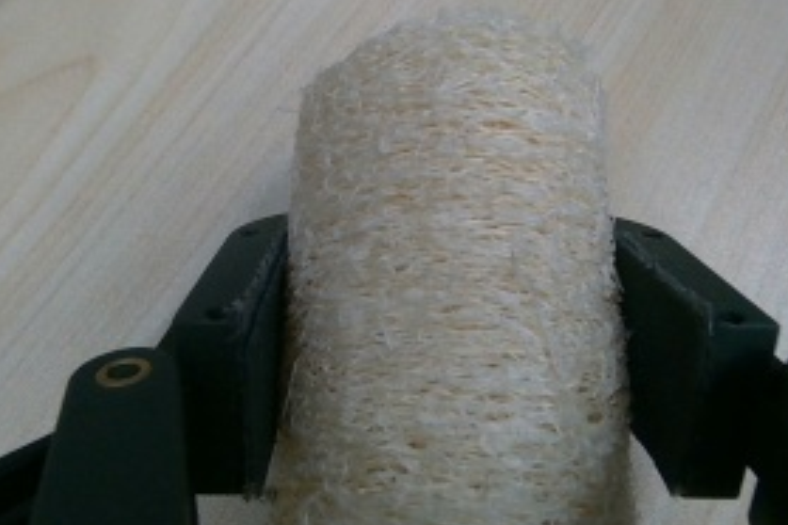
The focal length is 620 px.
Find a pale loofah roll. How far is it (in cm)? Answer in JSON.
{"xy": [450, 458], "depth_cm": 5.6}
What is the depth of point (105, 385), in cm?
6.2
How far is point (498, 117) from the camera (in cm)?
6.7
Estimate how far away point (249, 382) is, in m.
0.067
